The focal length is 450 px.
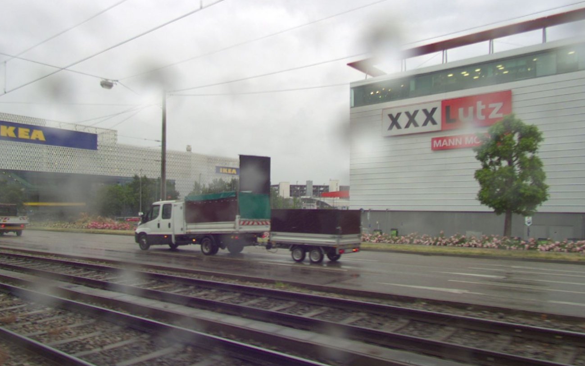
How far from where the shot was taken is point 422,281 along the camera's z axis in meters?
10.7

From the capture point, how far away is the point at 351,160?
78496 millimetres

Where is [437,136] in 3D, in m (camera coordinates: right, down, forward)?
(21.09, -6.52, 69.95)

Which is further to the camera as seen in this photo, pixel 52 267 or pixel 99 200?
pixel 99 200

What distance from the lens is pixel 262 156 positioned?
99.3 ft

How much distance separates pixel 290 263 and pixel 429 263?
4.34 m

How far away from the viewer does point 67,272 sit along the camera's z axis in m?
11.5

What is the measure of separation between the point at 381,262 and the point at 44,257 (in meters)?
11.8

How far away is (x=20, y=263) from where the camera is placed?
1353 centimetres

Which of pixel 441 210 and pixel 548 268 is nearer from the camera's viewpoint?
pixel 548 268

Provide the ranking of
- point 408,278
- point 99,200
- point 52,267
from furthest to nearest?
1. point 99,200
2. point 52,267
3. point 408,278

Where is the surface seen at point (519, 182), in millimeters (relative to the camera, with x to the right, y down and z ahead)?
(11075, -8, 23803)

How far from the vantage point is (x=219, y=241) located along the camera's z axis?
17.0 meters

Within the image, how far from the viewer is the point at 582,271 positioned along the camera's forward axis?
13205 mm

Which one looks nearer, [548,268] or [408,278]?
[408,278]

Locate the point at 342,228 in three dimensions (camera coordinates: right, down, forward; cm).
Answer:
(154, 140, 1433)

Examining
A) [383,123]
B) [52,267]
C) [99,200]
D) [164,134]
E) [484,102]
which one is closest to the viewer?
[52,267]

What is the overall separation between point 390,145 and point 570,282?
64.7 meters

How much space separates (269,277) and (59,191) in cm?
4953

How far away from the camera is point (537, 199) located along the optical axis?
2409 centimetres

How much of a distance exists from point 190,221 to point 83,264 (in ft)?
19.8

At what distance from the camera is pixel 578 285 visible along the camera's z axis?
10266mm

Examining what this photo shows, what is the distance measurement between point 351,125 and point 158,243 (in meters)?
62.8
